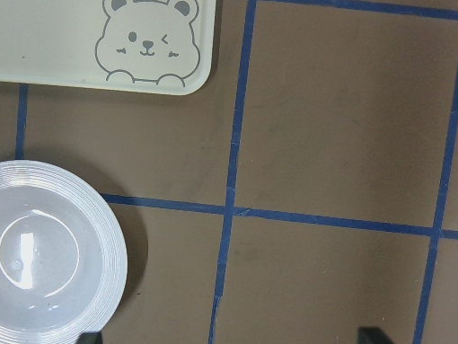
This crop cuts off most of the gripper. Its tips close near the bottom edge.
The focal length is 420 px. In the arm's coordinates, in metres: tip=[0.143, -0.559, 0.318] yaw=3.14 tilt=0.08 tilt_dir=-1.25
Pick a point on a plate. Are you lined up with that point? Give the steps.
Plate: pixel (27, 256)
Where the gripper would land: (215, 227)
Gap right in the picture ~ -0.219 m
Gap up in the picture ~ -0.029 m
Picture right, in the arm's axes = (cos(yaw), sin(yaw)) = (cos(3.14), sin(3.14)) = (-1.000, 0.002)
Picture up, in the arm's axes = (-sin(yaw), cos(yaw)) = (-0.002, -1.000)
Move = gap right * picture right + gap up * picture up = -0.219 * (-1.000, 0.002) + (-0.029) * (-0.002, -1.000) = (0.219, 0.029) m
Target = tip + move = (0.143, -0.559) + (0.219, 0.029) = (0.362, -0.530) m
Length of the move = sqrt(0.219**2 + 0.029**2) = 0.221 m
Lined up (within 0.02 m)? 0.221 >= 0.02, so no
